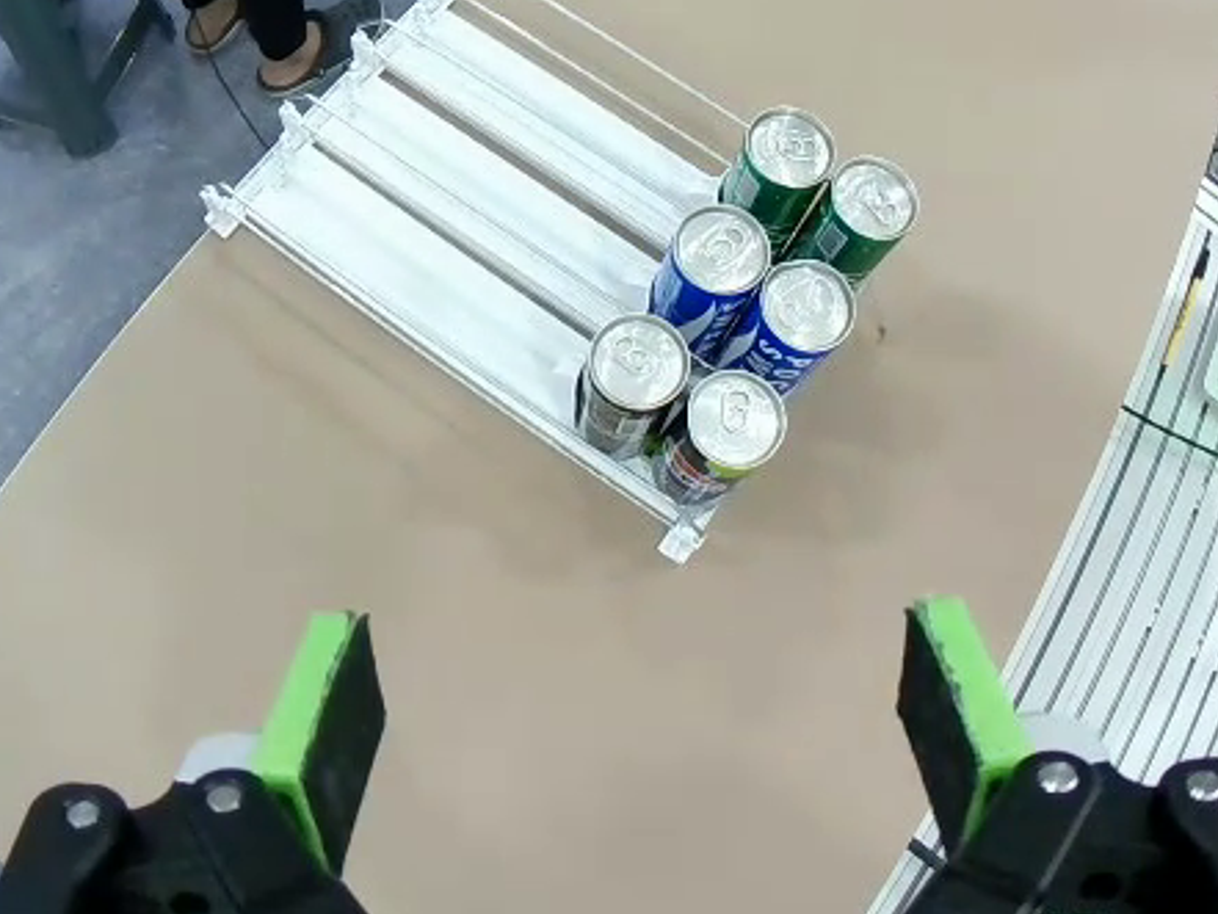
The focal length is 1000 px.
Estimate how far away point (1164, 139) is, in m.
0.772
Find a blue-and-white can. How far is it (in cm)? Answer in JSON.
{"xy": [713, 263], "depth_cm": 50.7}
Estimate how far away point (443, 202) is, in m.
0.645
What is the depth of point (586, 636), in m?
0.568
